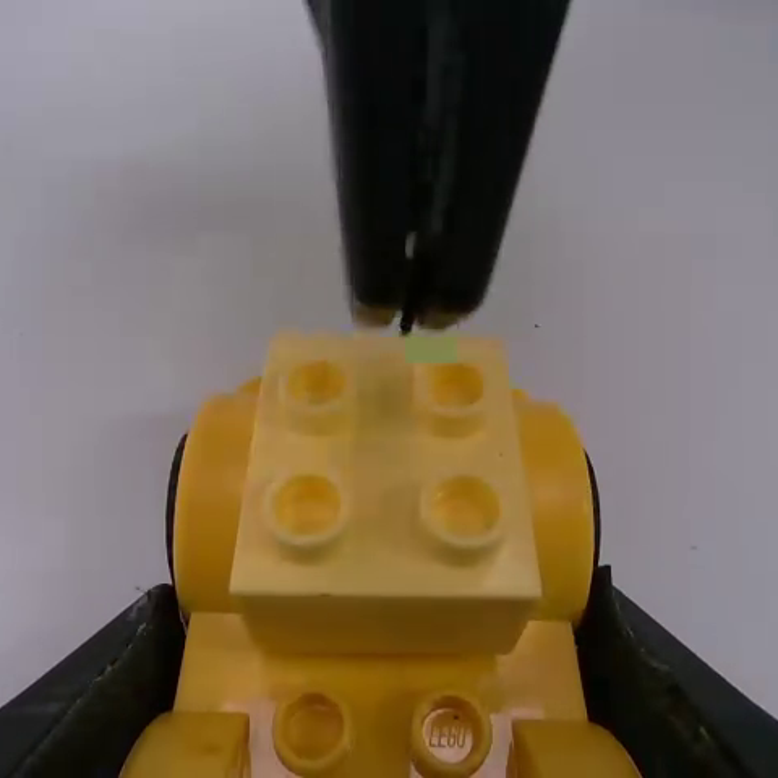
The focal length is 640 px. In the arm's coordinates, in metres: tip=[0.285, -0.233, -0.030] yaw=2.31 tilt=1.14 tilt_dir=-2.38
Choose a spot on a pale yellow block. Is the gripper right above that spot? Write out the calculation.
Pale yellow block: at (386, 553)
Going straight down, the gripper lands at: (370, 624)
Error right in the image ≈ 0.002 m
Error up in the image ≈ -0.005 m (measured parallel to the ground, though from here the point appears above the landing spot)
Image right, in the arm's axes = (cos(yaw), sin(yaw)) = (cos(2.31), sin(2.31)) = (-0.674, 0.739)
Image up, in the arm's axes = (-sin(yaw), cos(yaw)) = (-0.739, -0.674)
Move = error right * image right + error up * image up = 0.002 * (-0.674, 0.739) + (-0.005) * (-0.739, -0.674) = (0.002, 0.005) m
Target = tip + move = (0.285, -0.233) + (0.002, 0.005) = (0.287, -0.228) m
Length of the move = sqrt(0.002^2 + 0.005^2) = 0.005 m
Lined up (within 0.02 m)? 0.005 < 0.02, so yes
